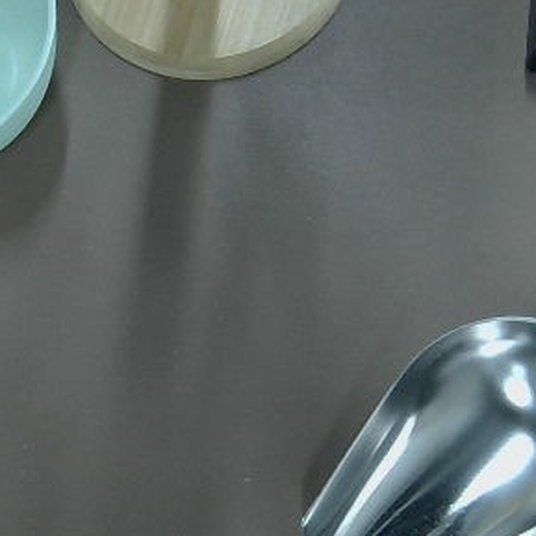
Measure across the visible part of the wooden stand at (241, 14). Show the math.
Physical span ≈ 12.5 cm
Opposite edges: (80, 14), (332, 14)
Span in pixels = 332 - 80 = 252 px
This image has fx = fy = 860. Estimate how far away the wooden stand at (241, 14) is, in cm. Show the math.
Depth = focal length * physical span / span in pixels = 860 * 12.5 / 252 = 42.7 cm
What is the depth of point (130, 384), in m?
0.41
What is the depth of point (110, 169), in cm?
42.3
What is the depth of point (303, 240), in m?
0.41
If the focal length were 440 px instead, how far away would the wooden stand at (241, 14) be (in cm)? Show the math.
Depth = focal length * physical span / span in pixels = 440 * 12.5 / 252 = 21.8 cm
